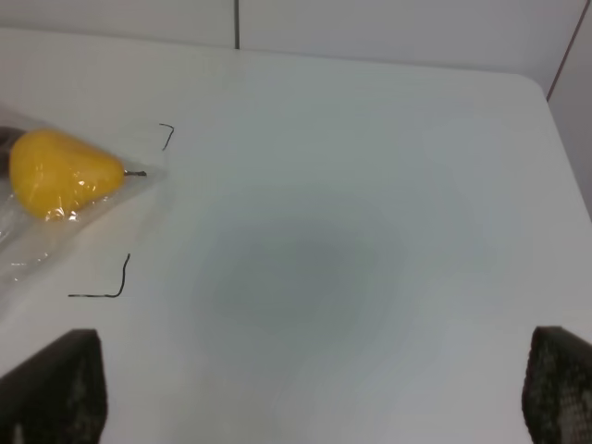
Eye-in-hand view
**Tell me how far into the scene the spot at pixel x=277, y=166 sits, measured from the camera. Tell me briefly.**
The depth is 55.5 cm.

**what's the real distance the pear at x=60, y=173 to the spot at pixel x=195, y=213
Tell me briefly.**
Best guess: 12.1 cm.

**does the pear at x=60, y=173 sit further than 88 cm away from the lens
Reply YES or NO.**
NO

